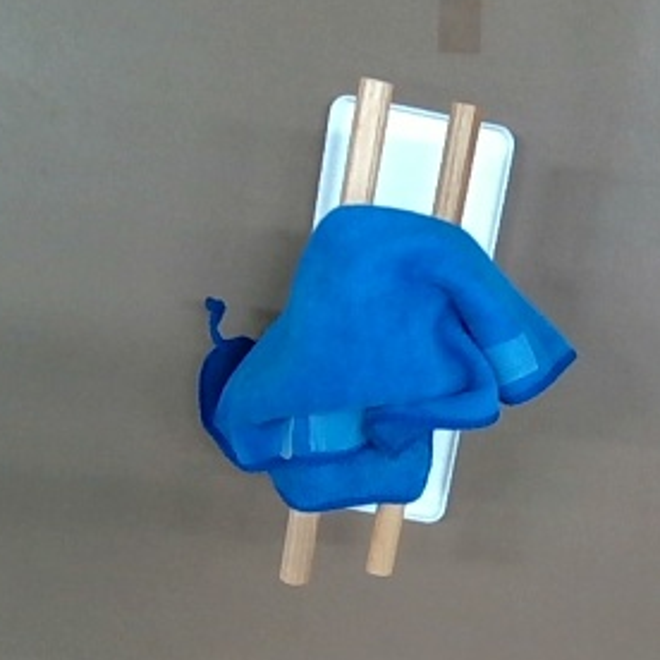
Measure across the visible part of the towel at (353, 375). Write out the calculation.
Actual size ~ 16.1 cm
Opposite edges: (249, 470), (486, 257)
Size in pixels = sqrt((486 - 249)**2 + (470 - 257)**2) = 319 px
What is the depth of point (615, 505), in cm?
59.4
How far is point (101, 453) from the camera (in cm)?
57.6
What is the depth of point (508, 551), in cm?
60.0
